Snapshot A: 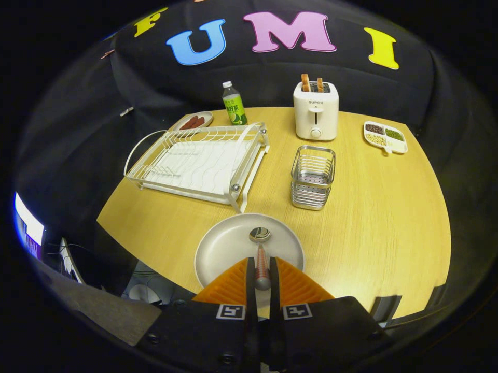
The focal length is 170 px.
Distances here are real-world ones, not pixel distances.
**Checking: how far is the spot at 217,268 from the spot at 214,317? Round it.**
~21 cm

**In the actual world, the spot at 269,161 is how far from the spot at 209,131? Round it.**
roughly 22 cm

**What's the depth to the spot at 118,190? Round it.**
Roughly 56 cm.

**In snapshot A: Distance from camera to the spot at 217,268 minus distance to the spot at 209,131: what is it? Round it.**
That's about -25 cm.

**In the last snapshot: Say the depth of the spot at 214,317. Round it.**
That's 6 cm.

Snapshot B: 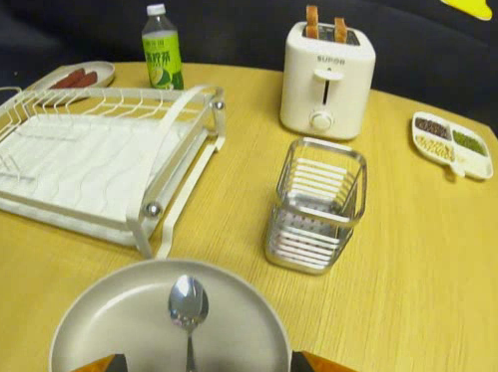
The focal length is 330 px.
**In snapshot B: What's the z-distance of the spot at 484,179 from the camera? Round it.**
It's roughly 44 cm from the lens.

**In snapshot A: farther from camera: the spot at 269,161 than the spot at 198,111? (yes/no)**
no

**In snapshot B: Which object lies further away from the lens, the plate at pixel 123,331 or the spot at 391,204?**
I think the spot at 391,204.

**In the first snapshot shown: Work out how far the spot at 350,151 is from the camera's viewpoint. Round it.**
About 40 cm from the camera.

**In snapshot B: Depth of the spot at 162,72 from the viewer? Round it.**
The camera is 51 cm from the spot at 162,72.

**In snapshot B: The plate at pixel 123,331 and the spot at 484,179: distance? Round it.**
Just about 56 cm.

